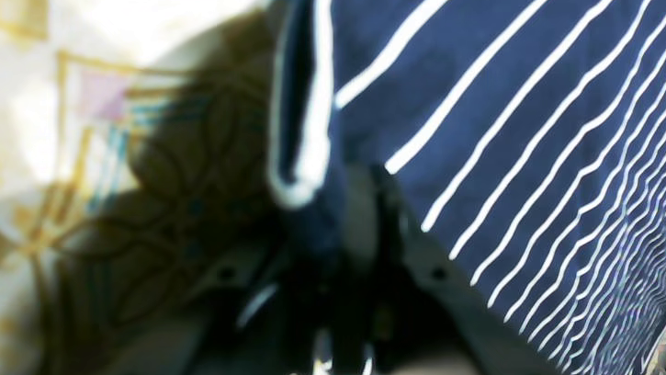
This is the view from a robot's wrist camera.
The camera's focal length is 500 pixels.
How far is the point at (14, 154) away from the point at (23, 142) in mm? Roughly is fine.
2 millimeters
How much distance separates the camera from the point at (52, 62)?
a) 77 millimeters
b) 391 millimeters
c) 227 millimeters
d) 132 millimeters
a
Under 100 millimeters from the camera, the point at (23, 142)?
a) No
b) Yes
b
